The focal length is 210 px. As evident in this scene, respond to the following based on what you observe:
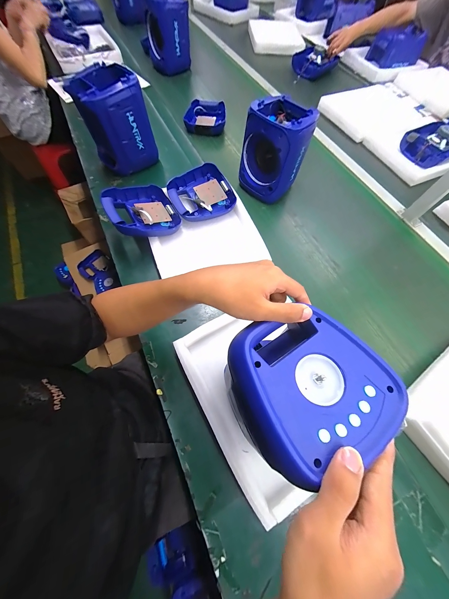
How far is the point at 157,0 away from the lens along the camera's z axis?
86.8cm

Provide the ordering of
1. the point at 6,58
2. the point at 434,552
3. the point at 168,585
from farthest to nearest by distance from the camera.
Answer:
the point at 6,58, the point at 168,585, the point at 434,552

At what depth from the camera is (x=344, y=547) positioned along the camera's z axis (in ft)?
0.52

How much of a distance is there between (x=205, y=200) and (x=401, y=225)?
2.220 ft

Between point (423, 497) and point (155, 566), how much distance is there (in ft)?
2.72

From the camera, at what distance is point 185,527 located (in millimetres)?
795

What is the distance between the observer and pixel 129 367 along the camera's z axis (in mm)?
577

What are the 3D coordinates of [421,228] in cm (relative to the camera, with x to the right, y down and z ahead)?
(67.0, -24.3, 71.4)

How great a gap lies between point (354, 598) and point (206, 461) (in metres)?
0.31

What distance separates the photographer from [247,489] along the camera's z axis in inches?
14.15

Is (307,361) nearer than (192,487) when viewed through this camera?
Yes

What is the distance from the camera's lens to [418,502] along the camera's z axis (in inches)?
15.67

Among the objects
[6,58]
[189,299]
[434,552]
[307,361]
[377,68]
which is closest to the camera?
[307,361]

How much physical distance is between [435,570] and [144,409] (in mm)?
600

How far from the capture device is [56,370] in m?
0.29

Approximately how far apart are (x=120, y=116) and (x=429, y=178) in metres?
1.06

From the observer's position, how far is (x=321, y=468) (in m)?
0.19

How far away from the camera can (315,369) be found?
234 mm

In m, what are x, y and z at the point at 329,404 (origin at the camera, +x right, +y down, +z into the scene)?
(0.109, 0.108, 0.218)

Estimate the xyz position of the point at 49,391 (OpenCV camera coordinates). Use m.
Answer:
(-0.216, 0.113, 0.259)

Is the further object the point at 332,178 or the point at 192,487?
the point at 332,178

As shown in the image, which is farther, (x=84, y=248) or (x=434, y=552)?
(x=84, y=248)

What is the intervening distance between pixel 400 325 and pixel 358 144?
2.575 ft
